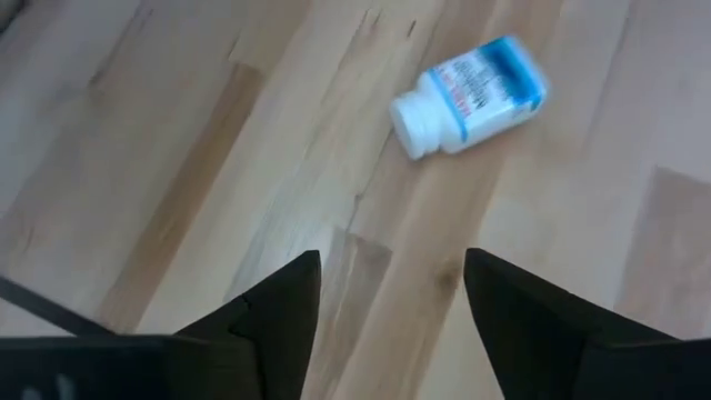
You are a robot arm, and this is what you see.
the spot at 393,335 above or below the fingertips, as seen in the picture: below
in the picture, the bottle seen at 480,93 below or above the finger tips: above
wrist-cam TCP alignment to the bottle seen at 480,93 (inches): 2 right, then 2 up
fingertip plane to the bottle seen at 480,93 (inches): 5
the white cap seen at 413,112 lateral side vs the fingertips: right
